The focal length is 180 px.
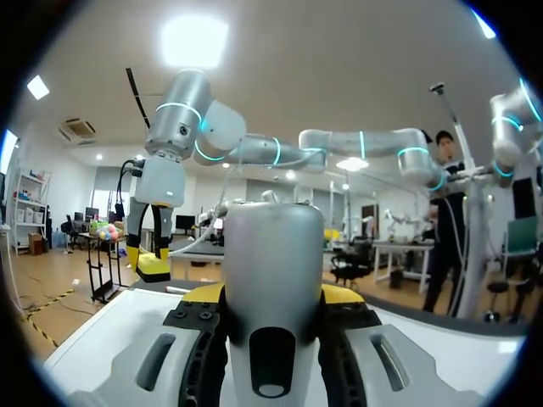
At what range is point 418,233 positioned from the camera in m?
2.734

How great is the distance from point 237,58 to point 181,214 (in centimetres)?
387.8

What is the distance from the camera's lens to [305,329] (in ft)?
0.244

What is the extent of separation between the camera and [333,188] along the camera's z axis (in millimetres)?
4932

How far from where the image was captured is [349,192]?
5035 mm

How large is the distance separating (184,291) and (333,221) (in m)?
4.902

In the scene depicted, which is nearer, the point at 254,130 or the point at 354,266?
the point at 354,266

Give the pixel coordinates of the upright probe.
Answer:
(273,255)

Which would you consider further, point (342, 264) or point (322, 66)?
point (342, 264)

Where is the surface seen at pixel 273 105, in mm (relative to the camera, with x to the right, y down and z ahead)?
(-29, -1482, 2254)

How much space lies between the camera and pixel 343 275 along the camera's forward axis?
206.4 cm

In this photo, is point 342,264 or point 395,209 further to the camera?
point 395,209

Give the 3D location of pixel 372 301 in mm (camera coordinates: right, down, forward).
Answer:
(257, 245, 384)

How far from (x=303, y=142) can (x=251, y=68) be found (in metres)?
1.690

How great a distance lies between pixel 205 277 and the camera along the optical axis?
2823mm

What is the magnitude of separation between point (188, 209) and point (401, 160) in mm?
4618

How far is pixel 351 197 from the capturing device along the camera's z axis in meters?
5.154

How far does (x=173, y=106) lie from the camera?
0.781 feet
